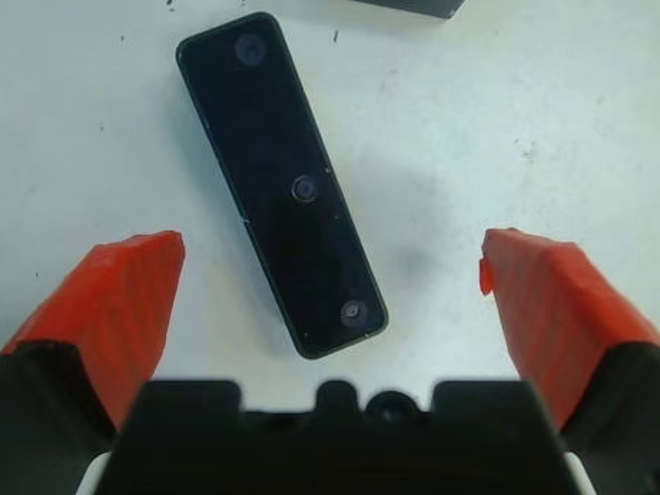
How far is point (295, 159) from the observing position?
11.4 cm

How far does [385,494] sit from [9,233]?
12.9 centimetres

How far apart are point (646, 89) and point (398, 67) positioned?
80mm

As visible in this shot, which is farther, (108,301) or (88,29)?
(88,29)

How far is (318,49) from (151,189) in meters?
0.06

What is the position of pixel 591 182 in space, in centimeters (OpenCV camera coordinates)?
(8.3, -2.1, 13.8)

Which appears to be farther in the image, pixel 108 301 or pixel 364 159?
pixel 364 159

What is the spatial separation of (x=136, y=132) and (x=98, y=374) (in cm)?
7.6

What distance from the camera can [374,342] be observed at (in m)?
0.13

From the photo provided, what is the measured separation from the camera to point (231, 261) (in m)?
0.13

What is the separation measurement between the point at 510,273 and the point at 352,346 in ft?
0.17

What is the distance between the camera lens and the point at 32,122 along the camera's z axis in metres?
0.12

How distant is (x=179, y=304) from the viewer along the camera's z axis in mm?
129

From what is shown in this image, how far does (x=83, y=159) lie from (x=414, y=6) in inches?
4.08

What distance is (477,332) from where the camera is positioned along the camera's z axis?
0.449 feet

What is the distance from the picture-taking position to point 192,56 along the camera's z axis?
11.1cm

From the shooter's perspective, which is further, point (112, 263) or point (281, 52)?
point (281, 52)

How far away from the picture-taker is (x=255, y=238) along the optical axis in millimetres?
114

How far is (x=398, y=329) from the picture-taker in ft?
0.44

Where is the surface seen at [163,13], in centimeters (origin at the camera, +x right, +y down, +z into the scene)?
(-4.6, -6.5, 12.4)

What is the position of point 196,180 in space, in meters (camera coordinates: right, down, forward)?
(-0.039, -0.019, 0.127)
